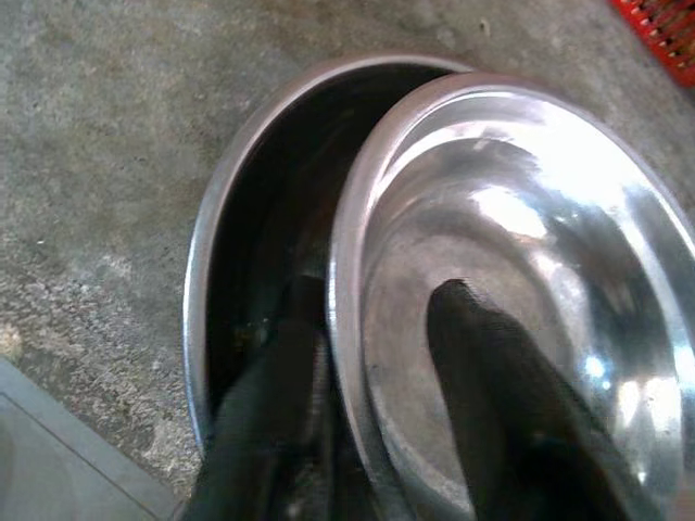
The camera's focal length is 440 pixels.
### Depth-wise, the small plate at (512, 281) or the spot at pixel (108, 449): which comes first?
the spot at pixel (108, 449)

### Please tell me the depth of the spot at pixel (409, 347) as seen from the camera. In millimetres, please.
approx. 135 mm

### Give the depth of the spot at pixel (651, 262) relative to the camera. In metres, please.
approx. 0.158 m

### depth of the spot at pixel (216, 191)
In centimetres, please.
approx. 10.0 cm

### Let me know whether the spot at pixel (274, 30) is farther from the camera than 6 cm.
yes

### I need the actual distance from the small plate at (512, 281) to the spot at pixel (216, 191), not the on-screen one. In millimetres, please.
approx. 116 mm

